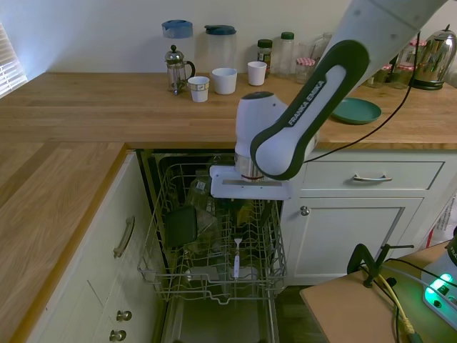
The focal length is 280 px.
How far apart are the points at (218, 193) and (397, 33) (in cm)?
45.9
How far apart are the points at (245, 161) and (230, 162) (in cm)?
5.5
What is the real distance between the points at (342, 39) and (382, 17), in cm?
5.7
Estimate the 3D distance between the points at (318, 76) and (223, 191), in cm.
35.1
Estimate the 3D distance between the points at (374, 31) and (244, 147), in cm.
30.5
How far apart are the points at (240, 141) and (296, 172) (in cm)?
16.2
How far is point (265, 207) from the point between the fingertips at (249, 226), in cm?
8.0
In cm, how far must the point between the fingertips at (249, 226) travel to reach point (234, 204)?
8.7
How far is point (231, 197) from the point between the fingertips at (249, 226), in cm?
10.7
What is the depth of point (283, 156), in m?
0.48
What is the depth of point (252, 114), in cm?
56.3
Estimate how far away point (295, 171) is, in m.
0.49
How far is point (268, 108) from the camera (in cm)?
56.1
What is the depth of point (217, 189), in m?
0.68
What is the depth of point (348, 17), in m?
0.43
